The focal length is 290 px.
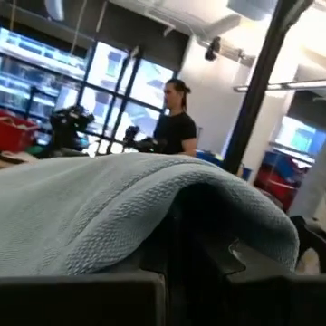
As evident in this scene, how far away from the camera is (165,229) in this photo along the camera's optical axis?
8.0 centimetres

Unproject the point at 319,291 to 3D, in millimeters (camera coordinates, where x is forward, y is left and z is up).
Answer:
(36, -19, -15)

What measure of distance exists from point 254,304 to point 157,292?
0.019 m

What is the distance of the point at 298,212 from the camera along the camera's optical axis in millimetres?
2678

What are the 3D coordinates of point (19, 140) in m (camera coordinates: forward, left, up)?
(1.973, 0.994, 0.153)

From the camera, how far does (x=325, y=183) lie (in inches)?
96.75

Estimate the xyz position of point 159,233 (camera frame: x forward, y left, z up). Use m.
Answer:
(0.077, 0.001, -0.019)

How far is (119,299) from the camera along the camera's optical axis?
0.035 meters

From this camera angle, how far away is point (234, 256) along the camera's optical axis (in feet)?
0.215

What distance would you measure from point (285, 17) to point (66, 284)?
72.5 centimetres

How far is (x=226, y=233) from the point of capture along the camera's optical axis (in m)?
0.080

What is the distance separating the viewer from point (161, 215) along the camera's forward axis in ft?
0.253

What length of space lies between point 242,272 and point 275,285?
0.069 ft

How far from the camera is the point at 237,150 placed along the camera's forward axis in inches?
27.70

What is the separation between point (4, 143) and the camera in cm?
194.3
